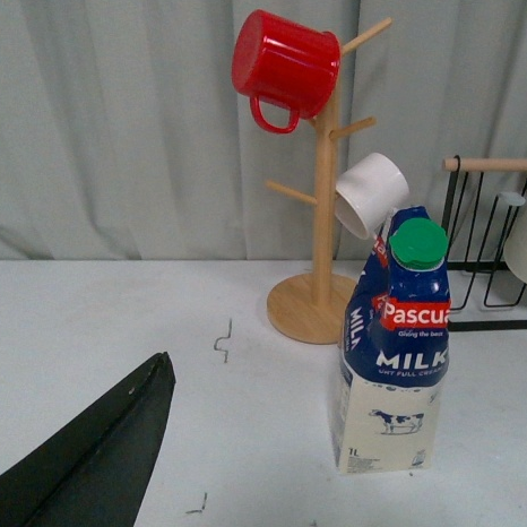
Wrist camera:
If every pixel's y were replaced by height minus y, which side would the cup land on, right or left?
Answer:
Right.
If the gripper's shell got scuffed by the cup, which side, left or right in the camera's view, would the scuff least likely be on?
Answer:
Left.
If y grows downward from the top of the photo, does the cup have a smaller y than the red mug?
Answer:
No.
